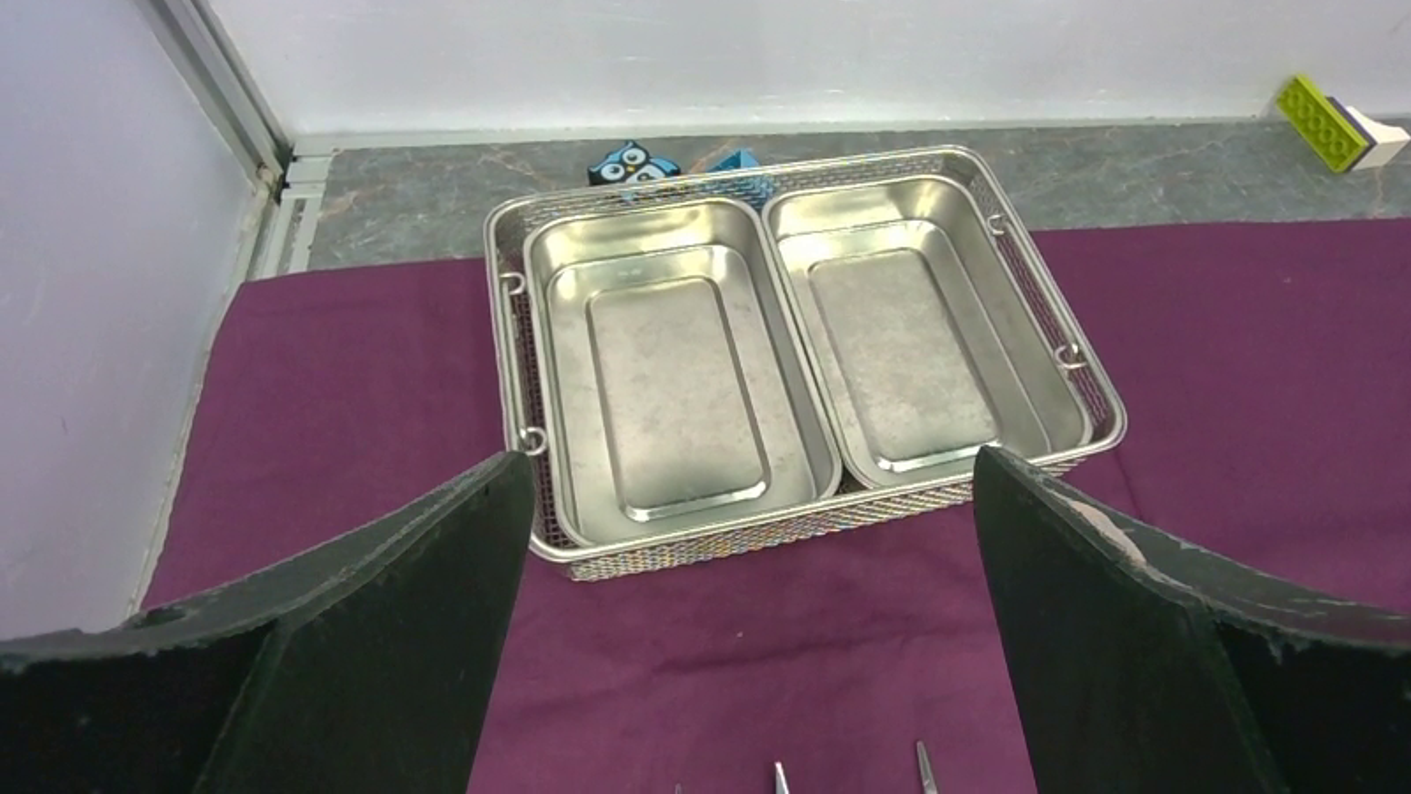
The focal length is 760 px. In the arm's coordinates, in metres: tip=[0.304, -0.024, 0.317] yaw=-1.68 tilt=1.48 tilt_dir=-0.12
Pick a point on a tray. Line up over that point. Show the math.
Tray: at (942, 378)
Going straight down, the gripper lands at: (719, 732)
Error right in the image ≈ 0.146 m
Error up in the image ≈ 0.219 m
Image right, in the arm's axes = (cos(yaw), sin(yaw)) = (cos(-1.68), sin(-1.68)) = (-0.109, -0.994)
Image up, in the arm's axes = (-sin(yaw), cos(yaw)) = (0.994, -0.109)
Move = error right × image right + error up × image up = 0.146 × (-0.109, -0.994) + 0.219 × (0.994, -0.109) = (0.202, -0.169) m
New position = tip + move = (0.304, -0.024) + (0.202, -0.169) = (0.506, -0.193) m
Length of the move = √(0.202² + (-0.169)²) = 0.263 m
Lined up before the move (within 0.02 m)? 0.263 ≥ 0.02, so no
